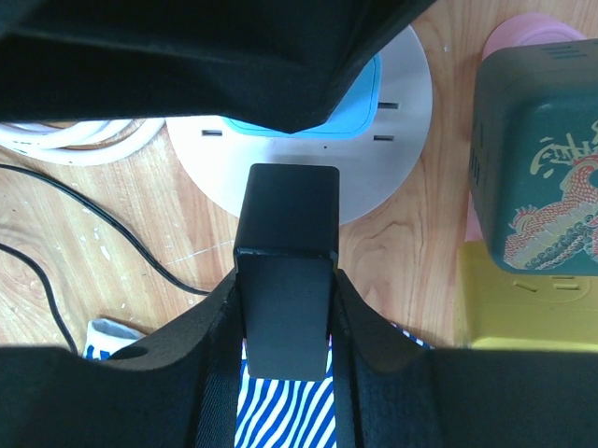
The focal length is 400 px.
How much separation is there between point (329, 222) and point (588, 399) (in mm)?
89

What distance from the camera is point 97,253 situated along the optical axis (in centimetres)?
21.9

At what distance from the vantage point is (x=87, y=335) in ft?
0.779

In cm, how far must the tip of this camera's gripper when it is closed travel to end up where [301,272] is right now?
3.6

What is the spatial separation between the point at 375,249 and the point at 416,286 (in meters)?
0.037

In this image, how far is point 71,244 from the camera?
216 millimetres

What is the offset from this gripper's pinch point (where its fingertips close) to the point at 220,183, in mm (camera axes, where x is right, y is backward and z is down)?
(-29, -15, -35)

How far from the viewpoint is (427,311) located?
24.2 centimetres

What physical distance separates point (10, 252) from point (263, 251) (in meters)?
0.164

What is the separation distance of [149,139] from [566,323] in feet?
0.593

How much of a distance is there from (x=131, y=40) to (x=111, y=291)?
0.219m

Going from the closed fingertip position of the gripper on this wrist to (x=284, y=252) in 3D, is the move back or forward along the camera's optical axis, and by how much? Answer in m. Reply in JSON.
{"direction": "back", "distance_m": 0.039}

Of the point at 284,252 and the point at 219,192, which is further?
the point at 219,192

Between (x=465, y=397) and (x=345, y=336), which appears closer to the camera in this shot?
(x=465, y=397)

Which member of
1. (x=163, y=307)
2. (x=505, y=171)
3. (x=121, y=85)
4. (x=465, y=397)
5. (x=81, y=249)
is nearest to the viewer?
(x=465, y=397)

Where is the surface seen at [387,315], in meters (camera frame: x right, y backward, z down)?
(0.054, -0.243, 0.055)

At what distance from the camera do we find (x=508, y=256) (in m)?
0.115

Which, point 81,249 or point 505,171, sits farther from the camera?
point 81,249

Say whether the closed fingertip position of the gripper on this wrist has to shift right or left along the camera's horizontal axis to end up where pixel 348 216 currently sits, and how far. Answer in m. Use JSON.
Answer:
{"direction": "right", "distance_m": 0.024}

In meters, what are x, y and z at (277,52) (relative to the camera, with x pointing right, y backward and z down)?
(-0.003, -0.064, -0.027)

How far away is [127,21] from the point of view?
0.042 m

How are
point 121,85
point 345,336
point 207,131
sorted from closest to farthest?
point 121,85 → point 345,336 → point 207,131

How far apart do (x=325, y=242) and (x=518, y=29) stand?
0.359 ft

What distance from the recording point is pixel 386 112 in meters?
0.149

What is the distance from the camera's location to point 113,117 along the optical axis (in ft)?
0.211

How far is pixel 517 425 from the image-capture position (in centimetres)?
3.0

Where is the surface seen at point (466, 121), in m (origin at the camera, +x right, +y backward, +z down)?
(0.076, -0.180, -0.047)
